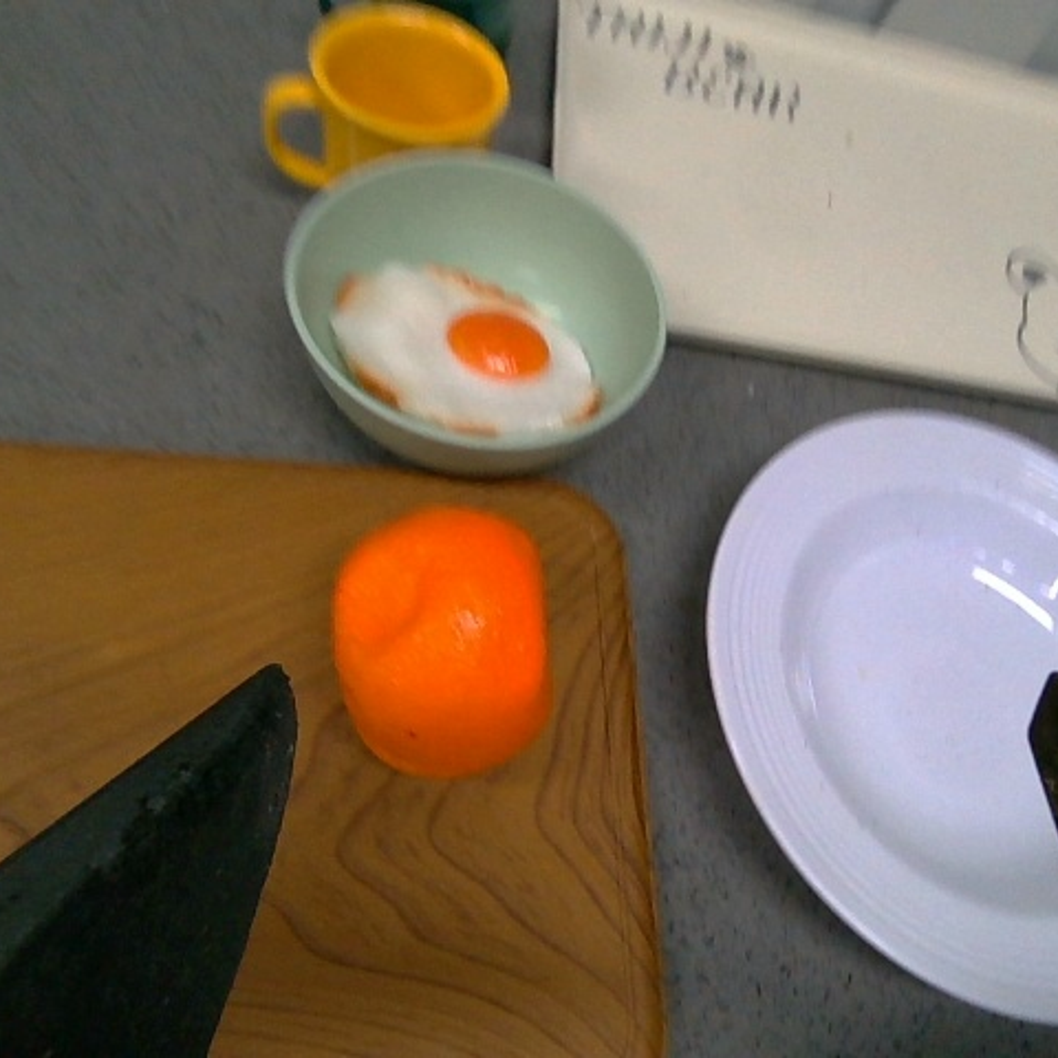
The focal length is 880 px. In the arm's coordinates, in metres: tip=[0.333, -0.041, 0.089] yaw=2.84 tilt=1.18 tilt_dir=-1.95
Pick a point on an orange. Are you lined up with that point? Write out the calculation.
Orange: pixel (439, 594)
Going straight down, the gripper lands at: (478, 991)
Gap right in the image: about -0.025 m
Gap up in the image: about 0.078 m
Image right, in the arm's axes = (cos(yaw), sin(yaw)) = (cos(2.84), sin(2.84)) = (-0.955, 0.297)
Image up, in the arm's axes = (-sin(yaw), cos(yaw)) = (-0.297, -0.955)
Move = gap right * image right + gap up * image up = -0.025 * (-0.955, 0.297) + 0.078 * (-0.297, -0.955) = (0.001, -0.082) m
New position = tip + move = (0.333, -0.041) + (0.001, -0.082) = (0.334, -0.123) m
Length of the move = sqrt(0.001^2 + (-0.082)^2) = 0.082 m
Lined up (within 0.02 m)? 0.082 >= 0.02, so no
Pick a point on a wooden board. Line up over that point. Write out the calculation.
Wooden board: pixel (69, 600)
Going straight down, the gripper lands at: (478, 991)
Gap right in the image: about -0.134 m
Gap up in the image: about 0.099 m
Image right, in the arm's axes = (cos(yaw), sin(yaw)) = (cos(2.84), sin(2.84)) = (-0.955, 0.297)
Image up, in the arm's axes = (-sin(yaw), cos(yaw)) = (-0.297, -0.955)
Move = gap right * image right + gap up * image up = -0.134 * (-0.955, 0.297) + 0.099 * (-0.297, -0.955) = (0.099, -0.134) m
New position = tip + move = (0.333, -0.041) + (0.099, -0.134) = (0.432, -0.175) m
Length of the move = sqrt(0.099^2 + (-0.134)^2) = 0.167 m
Already lined up (within 0.02 m)? 0.167 >= 0.02, so no
